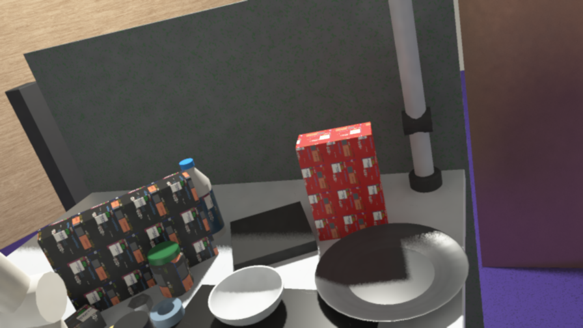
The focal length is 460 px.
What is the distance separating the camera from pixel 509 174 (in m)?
1.853

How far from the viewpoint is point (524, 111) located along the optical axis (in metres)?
1.724

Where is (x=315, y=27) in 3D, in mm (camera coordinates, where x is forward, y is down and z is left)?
(1021, -306, -53)

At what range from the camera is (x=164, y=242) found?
0.898 meters

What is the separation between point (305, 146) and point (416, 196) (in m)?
0.311

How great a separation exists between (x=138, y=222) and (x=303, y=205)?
385 mm

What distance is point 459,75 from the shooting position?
38.24 inches

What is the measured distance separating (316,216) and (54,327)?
486 mm

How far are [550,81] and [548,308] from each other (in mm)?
881

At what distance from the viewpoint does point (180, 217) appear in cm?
92.8

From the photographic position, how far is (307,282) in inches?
32.75

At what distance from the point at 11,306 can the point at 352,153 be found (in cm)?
58.0

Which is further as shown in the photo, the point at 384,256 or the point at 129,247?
the point at 129,247

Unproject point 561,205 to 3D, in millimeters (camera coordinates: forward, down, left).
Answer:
(1845, 169, -1088)

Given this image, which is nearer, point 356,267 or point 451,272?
point 451,272

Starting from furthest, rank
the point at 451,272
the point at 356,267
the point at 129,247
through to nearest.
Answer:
1. the point at 129,247
2. the point at 356,267
3. the point at 451,272

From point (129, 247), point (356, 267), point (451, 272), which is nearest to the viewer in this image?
point (451, 272)

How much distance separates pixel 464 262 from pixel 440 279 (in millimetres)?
48

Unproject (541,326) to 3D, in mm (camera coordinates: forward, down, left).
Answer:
(1732, 615, -947)

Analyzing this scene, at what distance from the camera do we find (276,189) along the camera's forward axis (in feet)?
3.948

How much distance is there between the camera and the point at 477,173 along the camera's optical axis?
1.894 metres

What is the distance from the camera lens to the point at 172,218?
0.921m
